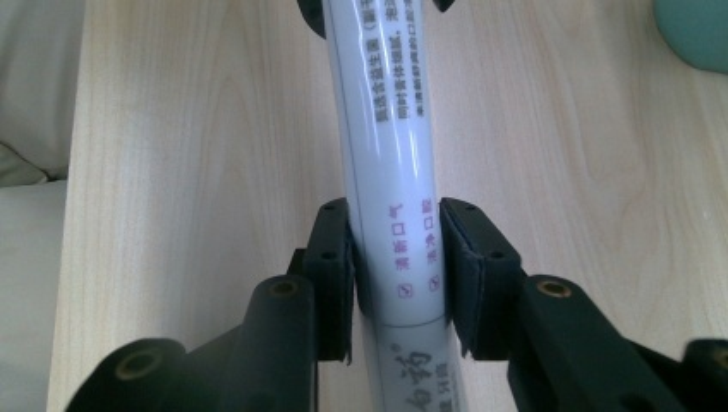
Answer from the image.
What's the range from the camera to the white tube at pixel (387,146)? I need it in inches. About 2.9 in.
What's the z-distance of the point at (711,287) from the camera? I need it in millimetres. Maybe 158 mm.
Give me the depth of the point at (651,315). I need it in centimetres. Looks like 15.5 cm.
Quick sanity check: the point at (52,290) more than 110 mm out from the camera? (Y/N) Y
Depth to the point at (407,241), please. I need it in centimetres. Estimated at 7.8 cm.
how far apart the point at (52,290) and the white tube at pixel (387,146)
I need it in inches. Around 9.5 in.
